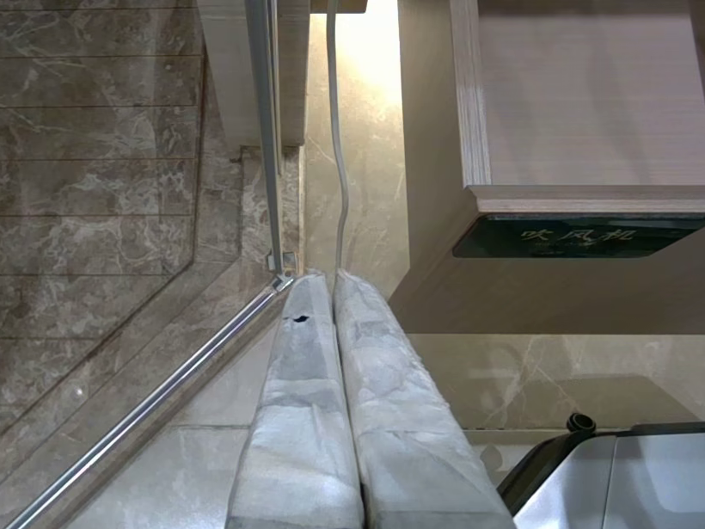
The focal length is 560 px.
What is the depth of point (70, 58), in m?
0.73
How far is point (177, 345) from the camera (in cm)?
63.0
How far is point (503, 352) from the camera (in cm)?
65.2
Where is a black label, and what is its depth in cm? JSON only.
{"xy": [577, 235], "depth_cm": 25.3}
